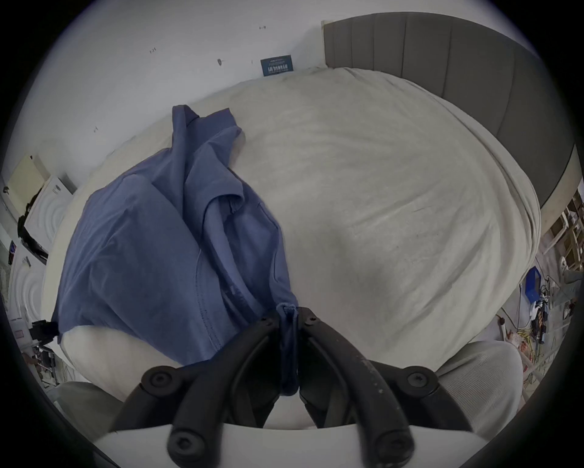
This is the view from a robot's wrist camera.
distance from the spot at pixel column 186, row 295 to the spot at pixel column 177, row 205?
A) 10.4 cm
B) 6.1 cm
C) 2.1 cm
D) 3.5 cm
A)
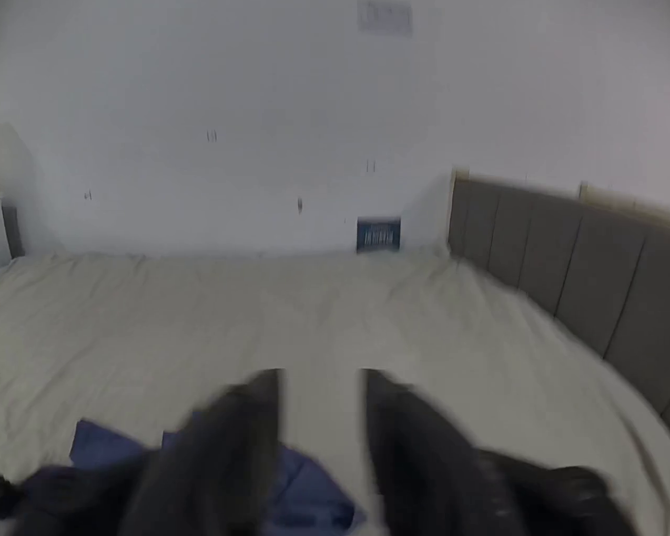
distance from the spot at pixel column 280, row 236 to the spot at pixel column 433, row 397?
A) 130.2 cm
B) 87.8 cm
B)
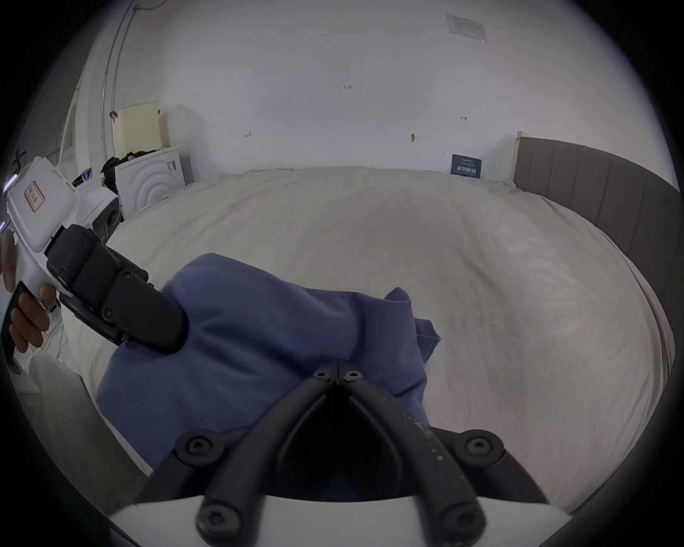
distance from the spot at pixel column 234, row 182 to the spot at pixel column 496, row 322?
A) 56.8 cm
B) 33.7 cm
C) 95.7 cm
C)
